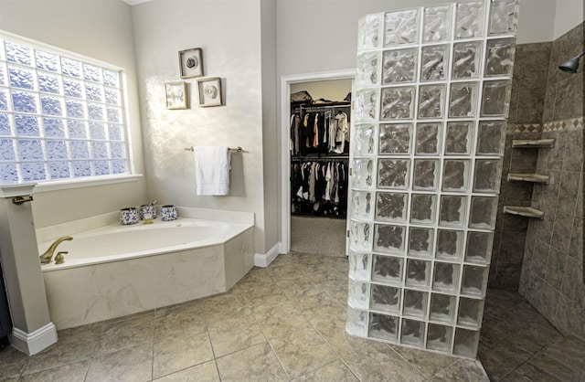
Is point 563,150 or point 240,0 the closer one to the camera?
point 563,150

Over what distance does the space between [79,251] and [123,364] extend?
135cm

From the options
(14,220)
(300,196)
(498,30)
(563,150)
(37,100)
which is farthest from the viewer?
(300,196)

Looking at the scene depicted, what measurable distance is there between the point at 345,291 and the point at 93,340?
73.7 inches

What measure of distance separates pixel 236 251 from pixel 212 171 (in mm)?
856

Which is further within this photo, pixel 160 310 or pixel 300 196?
pixel 300 196

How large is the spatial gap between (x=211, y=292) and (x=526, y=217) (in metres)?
2.72

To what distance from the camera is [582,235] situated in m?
1.66

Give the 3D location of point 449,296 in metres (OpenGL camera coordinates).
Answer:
(0.90, -0.61, -1.52)

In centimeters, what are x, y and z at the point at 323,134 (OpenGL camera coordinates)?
(52, 96, -450)

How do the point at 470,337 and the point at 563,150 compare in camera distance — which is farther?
the point at 563,150

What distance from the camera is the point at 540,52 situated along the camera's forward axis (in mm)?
2049

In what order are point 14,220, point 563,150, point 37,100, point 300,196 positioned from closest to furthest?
1. point 14,220
2. point 563,150
3. point 37,100
4. point 300,196

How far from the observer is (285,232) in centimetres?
312

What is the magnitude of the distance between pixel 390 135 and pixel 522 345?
5.32ft

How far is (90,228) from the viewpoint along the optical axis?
262 centimetres

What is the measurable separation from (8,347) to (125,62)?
2657mm

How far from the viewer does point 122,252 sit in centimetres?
262

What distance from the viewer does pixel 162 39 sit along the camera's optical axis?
2797 mm

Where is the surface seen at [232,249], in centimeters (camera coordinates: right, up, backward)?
(-54, -53, -239)

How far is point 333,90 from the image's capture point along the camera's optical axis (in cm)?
469

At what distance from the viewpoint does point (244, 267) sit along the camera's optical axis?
2598mm

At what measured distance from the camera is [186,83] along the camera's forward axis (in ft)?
9.02
